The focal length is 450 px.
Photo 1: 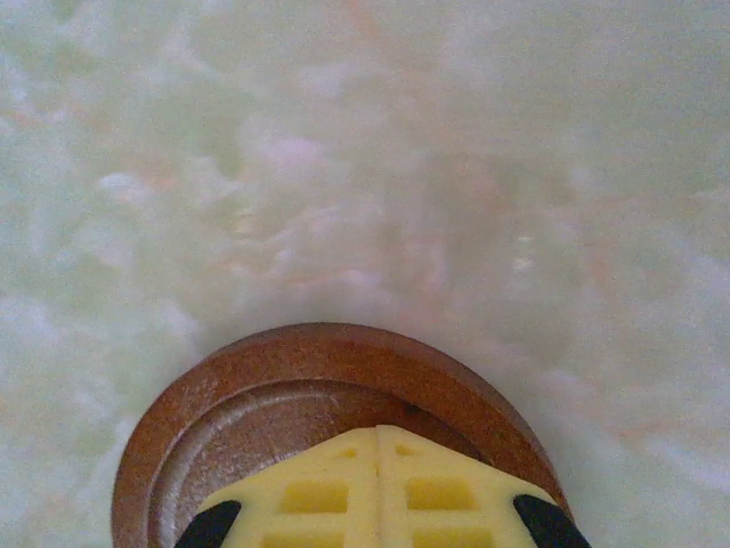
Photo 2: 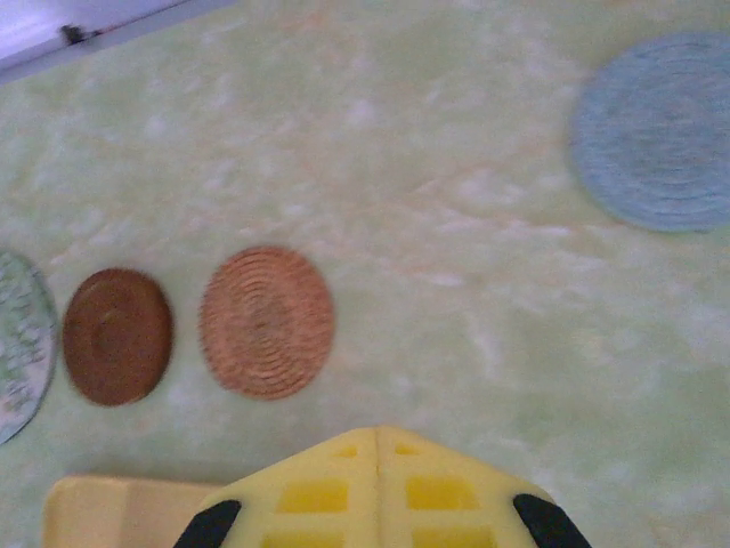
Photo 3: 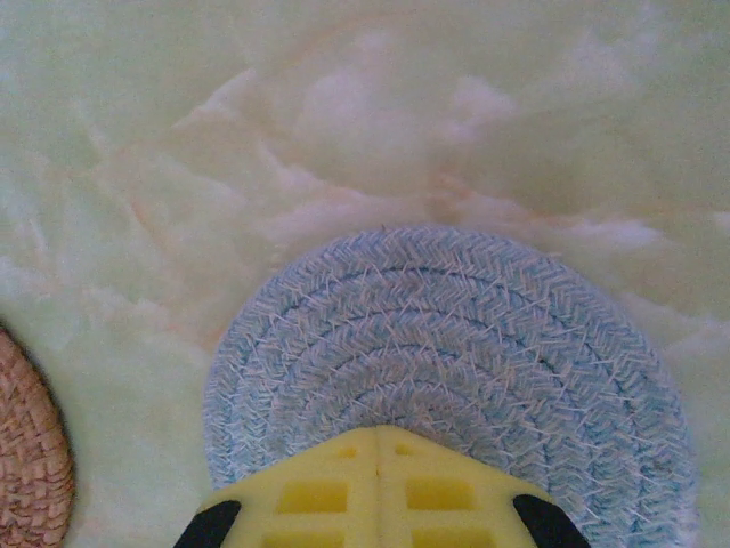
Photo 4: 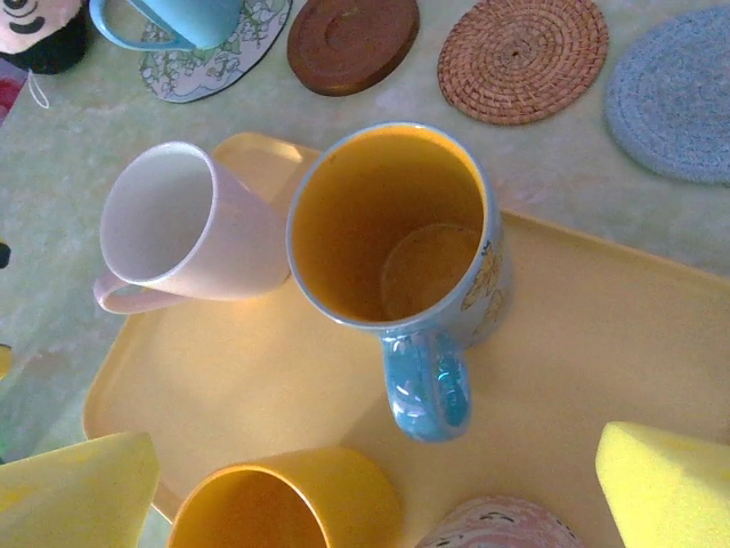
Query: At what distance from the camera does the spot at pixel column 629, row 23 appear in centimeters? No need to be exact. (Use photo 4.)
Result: 28 cm
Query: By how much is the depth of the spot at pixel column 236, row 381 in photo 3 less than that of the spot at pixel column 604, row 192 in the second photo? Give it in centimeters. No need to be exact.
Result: 14 cm
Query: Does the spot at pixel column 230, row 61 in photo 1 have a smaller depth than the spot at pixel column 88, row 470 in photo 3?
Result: yes
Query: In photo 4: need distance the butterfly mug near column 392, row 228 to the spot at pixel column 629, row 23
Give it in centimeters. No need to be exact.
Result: 20 cm
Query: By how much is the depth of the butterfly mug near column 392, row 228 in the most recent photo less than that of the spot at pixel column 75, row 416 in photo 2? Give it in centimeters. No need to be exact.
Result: 10 cm
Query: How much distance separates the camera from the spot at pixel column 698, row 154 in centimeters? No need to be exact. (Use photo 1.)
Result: 8 cm
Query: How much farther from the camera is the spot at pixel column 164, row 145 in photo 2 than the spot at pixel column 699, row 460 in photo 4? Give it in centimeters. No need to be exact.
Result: 29 cm
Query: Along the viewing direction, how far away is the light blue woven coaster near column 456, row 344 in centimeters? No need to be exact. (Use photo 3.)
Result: 9 cm
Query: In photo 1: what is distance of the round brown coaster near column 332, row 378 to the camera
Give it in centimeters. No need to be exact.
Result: 9 cm
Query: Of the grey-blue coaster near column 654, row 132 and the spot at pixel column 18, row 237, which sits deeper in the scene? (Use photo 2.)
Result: the spot at pixel column 18, row 237
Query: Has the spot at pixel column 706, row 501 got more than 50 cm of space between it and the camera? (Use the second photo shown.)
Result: no
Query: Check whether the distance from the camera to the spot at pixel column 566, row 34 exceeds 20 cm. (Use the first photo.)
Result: no
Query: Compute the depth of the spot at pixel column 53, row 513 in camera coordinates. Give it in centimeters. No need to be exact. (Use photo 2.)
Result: 35 cm
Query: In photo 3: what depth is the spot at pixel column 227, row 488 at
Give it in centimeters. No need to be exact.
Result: 7 cm
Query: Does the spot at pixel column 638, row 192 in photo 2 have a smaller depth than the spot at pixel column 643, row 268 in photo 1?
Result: no
